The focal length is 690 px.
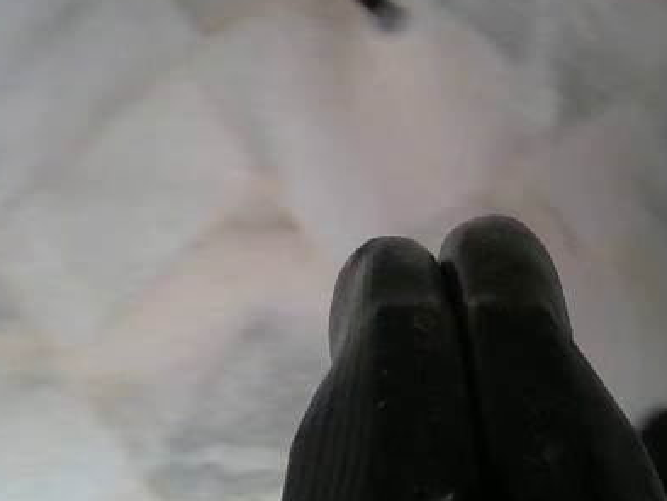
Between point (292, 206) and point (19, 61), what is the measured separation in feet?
1.191

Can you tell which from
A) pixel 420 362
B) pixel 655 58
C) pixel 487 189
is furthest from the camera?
pixel 655 58

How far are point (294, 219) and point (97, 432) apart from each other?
0.877ft

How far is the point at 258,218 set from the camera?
0.668 m

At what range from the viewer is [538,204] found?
0.646m

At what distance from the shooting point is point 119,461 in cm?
65.9

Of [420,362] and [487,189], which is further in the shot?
[487,189]

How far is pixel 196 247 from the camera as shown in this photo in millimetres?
673

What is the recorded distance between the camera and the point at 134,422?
661mm

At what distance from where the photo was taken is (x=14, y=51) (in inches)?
30.74

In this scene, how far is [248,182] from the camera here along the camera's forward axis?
67.3 centimetres

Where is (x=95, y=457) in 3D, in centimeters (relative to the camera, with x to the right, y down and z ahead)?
(-21.8, 19.1, 66.1)

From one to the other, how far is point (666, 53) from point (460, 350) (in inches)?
30.66

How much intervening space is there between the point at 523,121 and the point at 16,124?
532 millimetres

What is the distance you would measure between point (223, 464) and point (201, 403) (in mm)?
60

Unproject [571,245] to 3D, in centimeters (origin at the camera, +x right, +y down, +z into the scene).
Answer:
(22.6, -0.5, 64.2)

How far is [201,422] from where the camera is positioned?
658mm

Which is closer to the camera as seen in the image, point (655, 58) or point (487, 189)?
point (487, 189)

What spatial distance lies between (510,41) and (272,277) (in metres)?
0.340

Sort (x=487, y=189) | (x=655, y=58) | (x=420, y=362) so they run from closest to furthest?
(x=420, y=362)
(x=487, y=189)
(x=655, y=58)

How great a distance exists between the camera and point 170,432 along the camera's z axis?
659 millimetres

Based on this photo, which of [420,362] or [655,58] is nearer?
[420,362]

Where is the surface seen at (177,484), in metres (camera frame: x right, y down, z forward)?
(-0.143, 0.216, 0.655)
